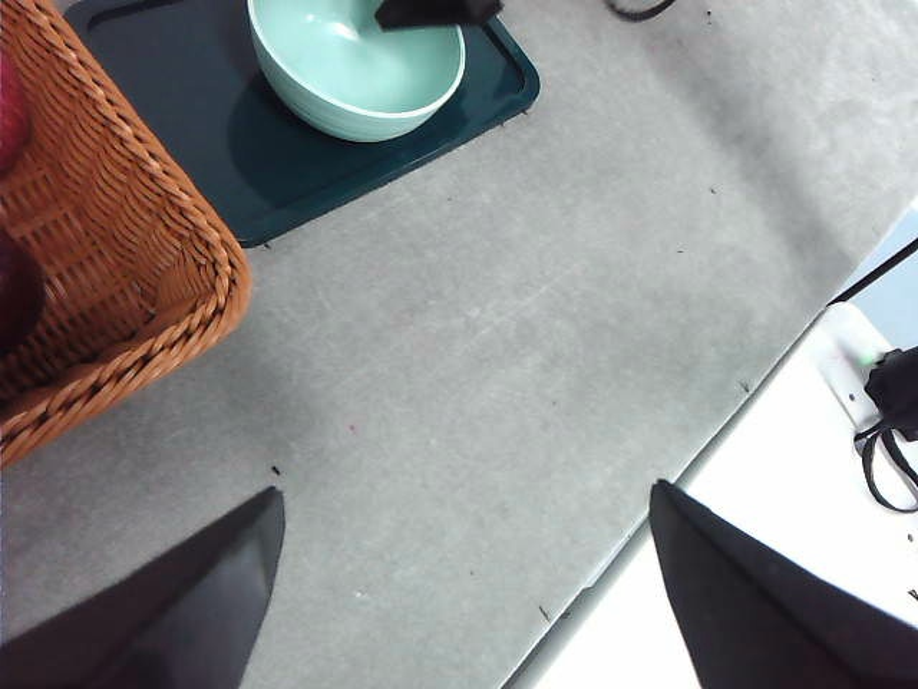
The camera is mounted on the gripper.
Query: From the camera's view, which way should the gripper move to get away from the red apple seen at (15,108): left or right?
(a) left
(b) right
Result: b
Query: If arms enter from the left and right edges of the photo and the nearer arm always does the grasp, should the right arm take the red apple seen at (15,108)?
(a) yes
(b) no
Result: b
